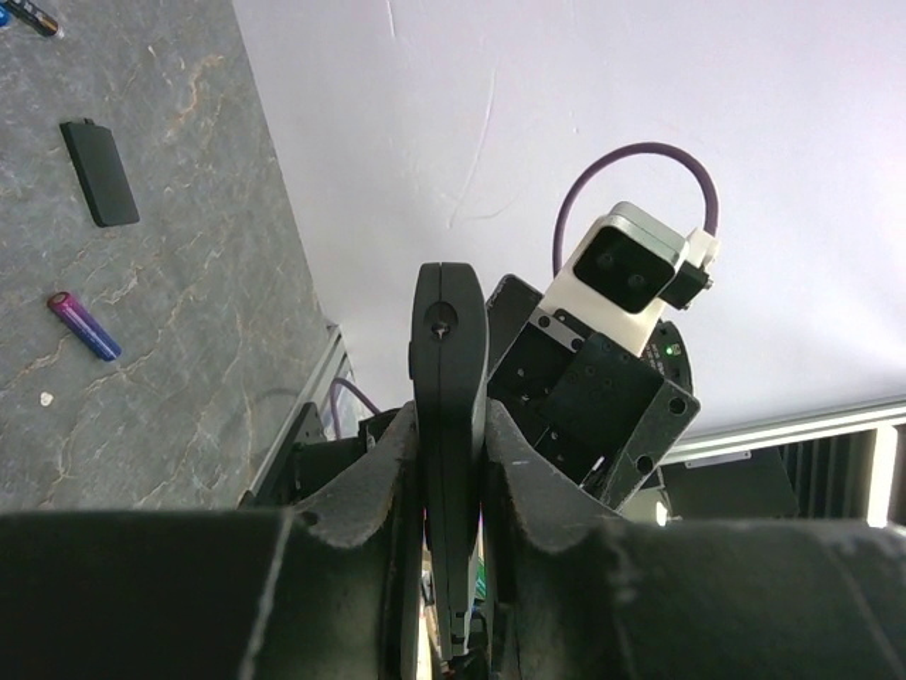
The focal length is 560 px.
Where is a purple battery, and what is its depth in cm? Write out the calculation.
Location: (64, 305)
Edges: (55, 295), (115, 359)
Size in pixels = √((115 - 55)² + (359 - 295)²) = 88 px
Actual size ≈ 4.3 cm
Depth = focal length · actual size / size in pixels = 560 · 4.3 / 88 = 27.4 cm
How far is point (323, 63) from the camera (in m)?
0.649
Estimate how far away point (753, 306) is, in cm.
79.5
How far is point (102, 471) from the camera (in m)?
0.280
